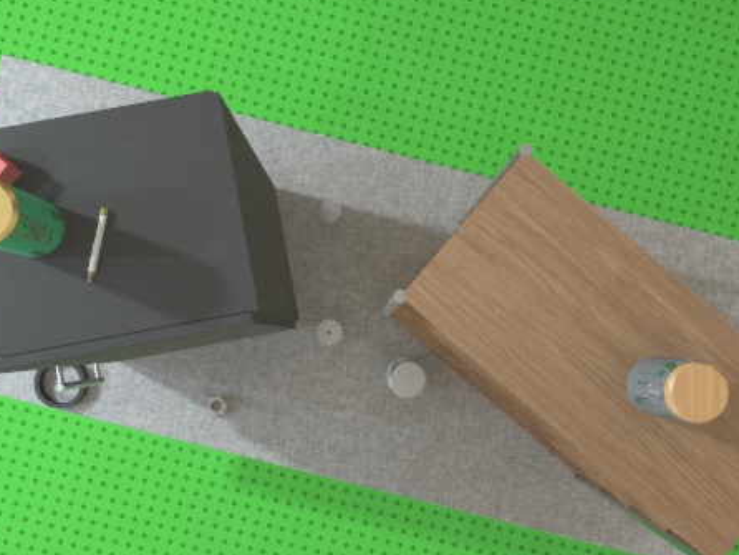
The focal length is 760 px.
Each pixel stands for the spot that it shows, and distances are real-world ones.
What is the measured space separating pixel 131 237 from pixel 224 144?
0.149 metres

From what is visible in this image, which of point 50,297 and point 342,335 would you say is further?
point 342,335

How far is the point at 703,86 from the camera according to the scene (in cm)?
224.1

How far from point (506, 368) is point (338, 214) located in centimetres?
62.2

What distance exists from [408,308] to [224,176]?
29.5 cm

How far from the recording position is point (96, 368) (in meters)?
1.200

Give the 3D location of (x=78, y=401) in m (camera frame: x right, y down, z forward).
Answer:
(-0.534, 0.229, 1.387)

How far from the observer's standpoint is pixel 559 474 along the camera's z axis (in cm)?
139.5

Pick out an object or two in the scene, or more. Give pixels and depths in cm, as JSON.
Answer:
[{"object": "can", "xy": [5, 217], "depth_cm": 74.7}]

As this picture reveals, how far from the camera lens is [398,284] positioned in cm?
142.0

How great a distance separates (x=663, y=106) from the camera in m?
2.236

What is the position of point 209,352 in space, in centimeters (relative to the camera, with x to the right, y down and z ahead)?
(-29.7, 13.9, 140.8)

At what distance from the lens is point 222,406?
4.537ft

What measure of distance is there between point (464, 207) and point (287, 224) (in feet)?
1.094

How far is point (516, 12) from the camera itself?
88.74 inches

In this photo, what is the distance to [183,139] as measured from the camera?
878mm
